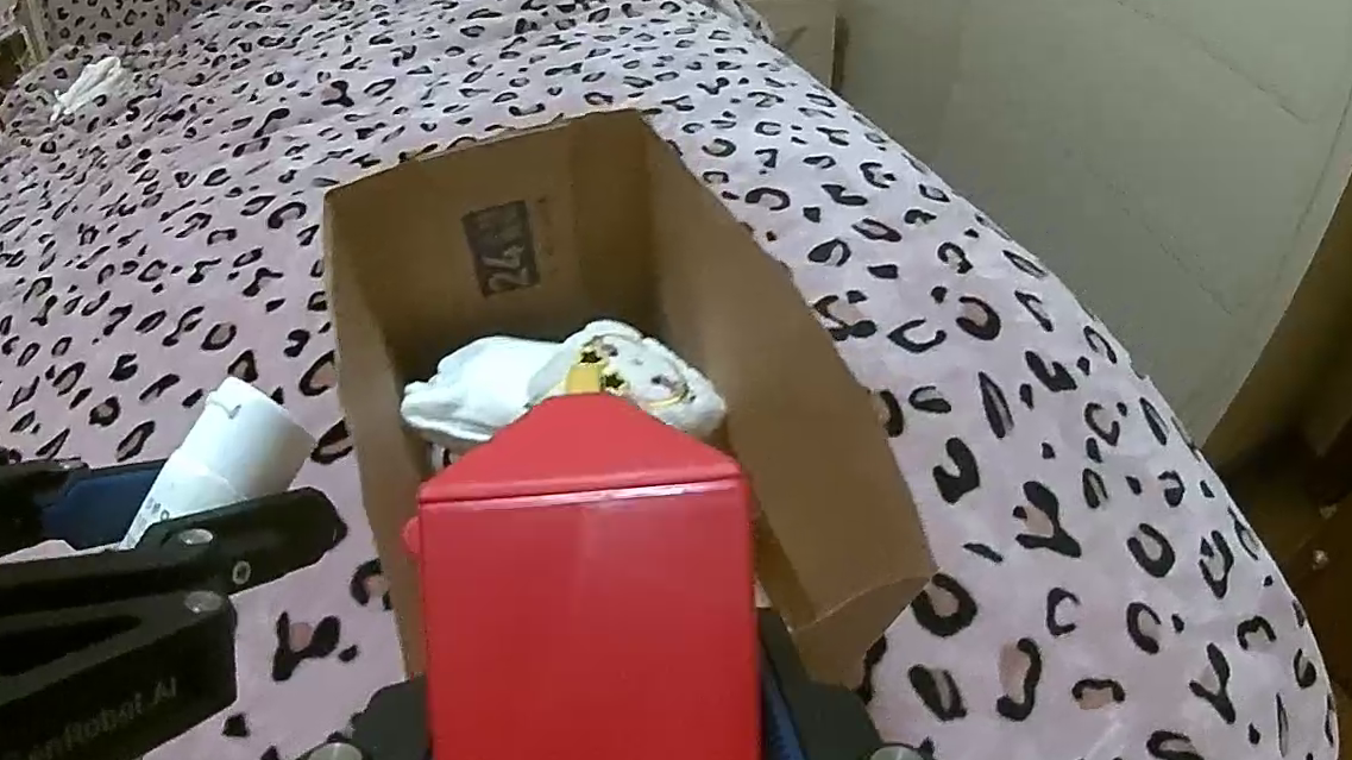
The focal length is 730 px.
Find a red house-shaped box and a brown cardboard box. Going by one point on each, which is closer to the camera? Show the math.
Red house-shaped box: pixel (584, 553), depth ≈ 8.2 cm
Brown cardboard box: pixel (545, 231), depth ≈ 33.5 cm
Depths: 8.2 < 33.5
Closer: red house-shaped box
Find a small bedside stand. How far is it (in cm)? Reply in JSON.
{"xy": [796, 0], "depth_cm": 146.9}
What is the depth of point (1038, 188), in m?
1.067
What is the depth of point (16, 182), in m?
0.872
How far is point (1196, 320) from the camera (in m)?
0.779
